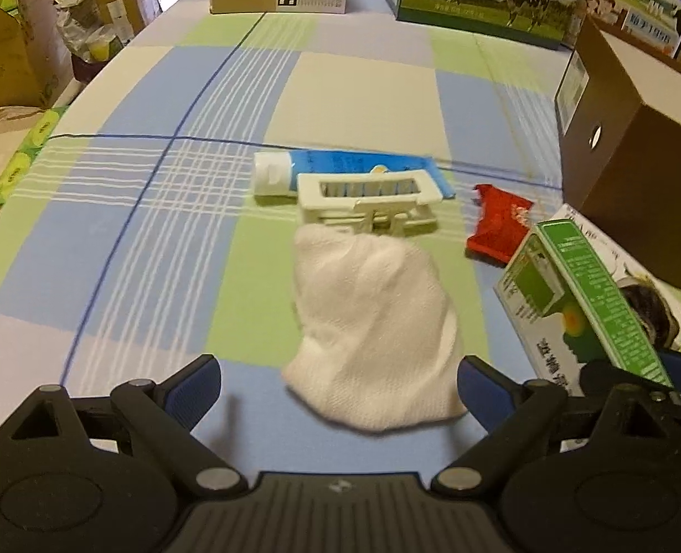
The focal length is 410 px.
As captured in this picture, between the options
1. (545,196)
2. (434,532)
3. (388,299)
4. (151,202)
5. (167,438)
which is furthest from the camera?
(545,196)

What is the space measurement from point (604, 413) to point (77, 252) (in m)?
0.27

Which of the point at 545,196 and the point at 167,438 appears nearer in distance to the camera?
the point at 167,438

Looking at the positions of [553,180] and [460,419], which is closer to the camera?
[460,419]

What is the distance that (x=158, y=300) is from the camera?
20.9 centimetres

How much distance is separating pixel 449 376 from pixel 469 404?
1.76 inches

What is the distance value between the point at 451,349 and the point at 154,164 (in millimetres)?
236

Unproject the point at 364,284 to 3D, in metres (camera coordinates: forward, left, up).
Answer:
(0.162, -0.009, -0.003)

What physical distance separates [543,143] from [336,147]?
202 mm

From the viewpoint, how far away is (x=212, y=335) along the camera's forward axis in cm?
20.1

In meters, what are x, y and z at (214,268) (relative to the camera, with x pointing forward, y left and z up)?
(0.225, 0.071, 0.004)

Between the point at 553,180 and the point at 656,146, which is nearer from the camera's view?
the point at 656,146

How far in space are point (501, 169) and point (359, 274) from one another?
210 mm

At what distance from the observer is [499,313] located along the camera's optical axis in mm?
227

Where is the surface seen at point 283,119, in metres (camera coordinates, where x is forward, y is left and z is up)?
(0.316, 0.046, 0.127)

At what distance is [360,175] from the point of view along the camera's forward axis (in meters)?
0.24

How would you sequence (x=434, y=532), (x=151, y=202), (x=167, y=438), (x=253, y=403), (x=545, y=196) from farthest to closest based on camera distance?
(x=545, y=196), (x=151, y=202), (x=253, y=403), (x=167, y=438), (x=434, y=532)

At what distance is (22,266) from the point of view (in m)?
0.21

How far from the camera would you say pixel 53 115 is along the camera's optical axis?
23.11 inches

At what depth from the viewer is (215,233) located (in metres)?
0.24

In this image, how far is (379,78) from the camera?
1.223 ft

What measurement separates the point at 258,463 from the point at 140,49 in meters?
0.44

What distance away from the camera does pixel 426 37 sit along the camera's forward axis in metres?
0.46
